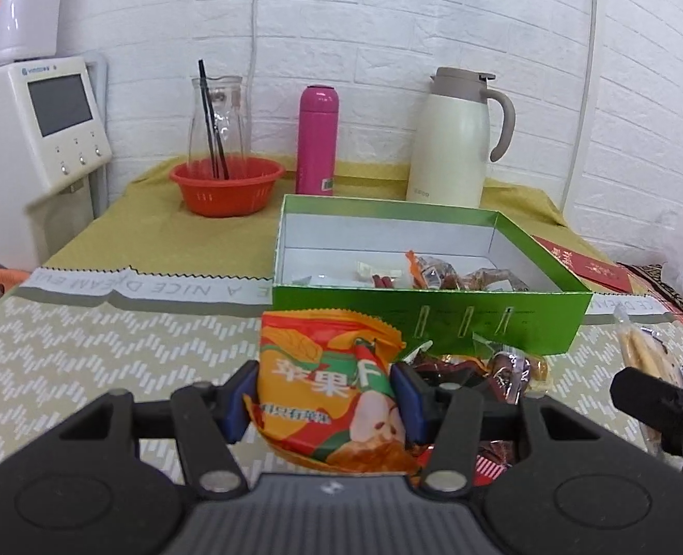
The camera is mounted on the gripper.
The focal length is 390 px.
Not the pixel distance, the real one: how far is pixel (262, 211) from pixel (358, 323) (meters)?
It's about 0.447 m.
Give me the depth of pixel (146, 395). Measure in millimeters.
The camera is 238 mm from pixel (146, 395).
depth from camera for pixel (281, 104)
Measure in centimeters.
I'd say 61.8 cm.
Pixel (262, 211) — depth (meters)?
The depth is 0.571 m.
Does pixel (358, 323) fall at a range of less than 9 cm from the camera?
no
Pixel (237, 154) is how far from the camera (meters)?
0.541 m or so.
